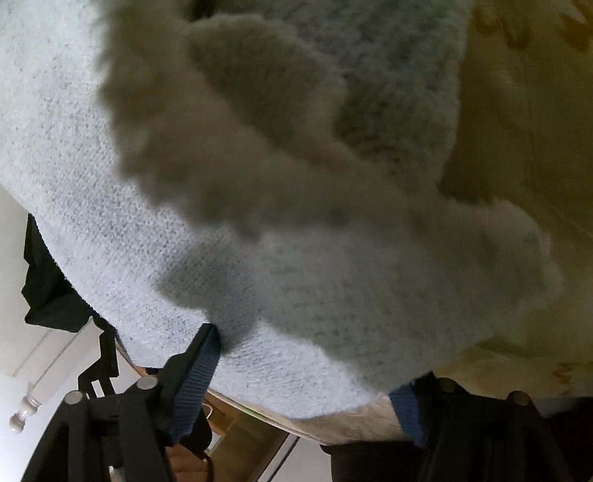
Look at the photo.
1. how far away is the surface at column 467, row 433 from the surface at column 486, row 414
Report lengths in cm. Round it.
1 cm.
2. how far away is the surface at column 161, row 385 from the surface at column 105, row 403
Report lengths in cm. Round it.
2 cm.
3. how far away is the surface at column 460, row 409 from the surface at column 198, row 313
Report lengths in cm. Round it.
9 cm.
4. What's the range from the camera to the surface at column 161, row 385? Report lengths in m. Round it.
0.06 m.
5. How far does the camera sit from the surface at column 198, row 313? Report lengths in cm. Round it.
10 cm.
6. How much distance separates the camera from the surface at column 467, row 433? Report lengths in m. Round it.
0.04 m.
